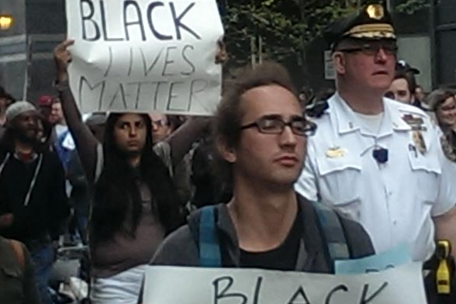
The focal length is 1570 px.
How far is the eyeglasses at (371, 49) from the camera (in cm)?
660.2
